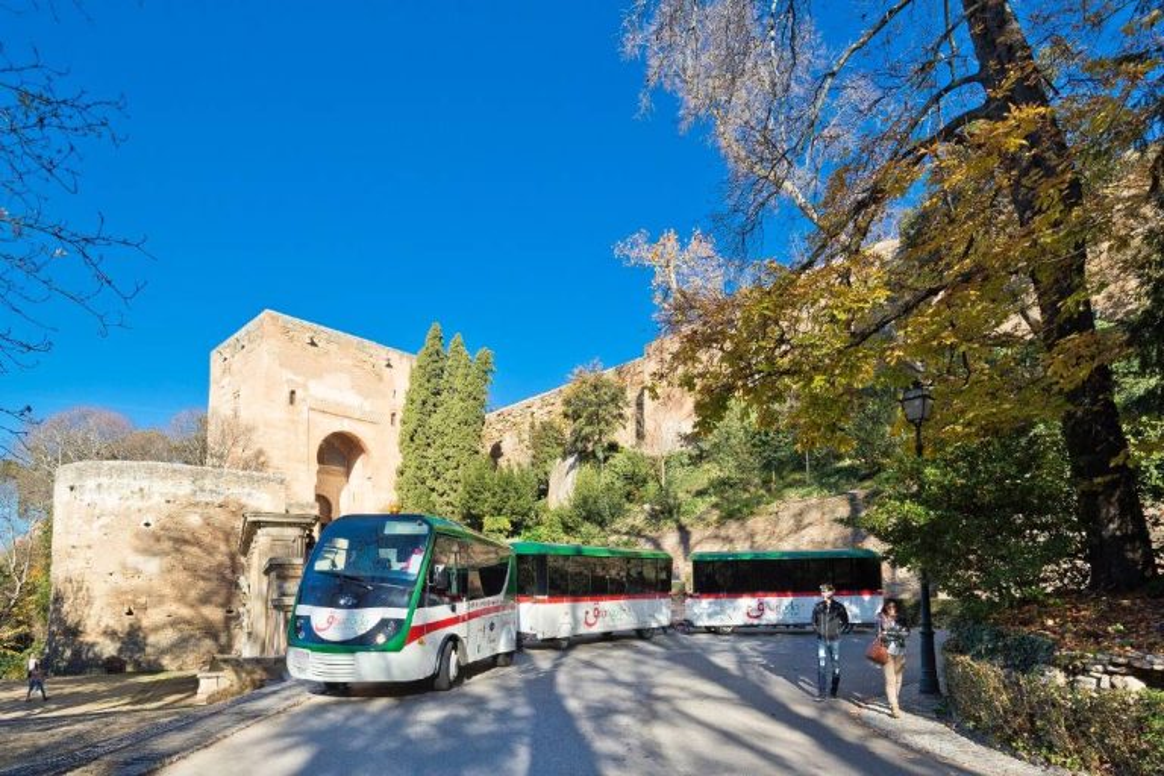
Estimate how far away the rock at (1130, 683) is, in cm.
594.9
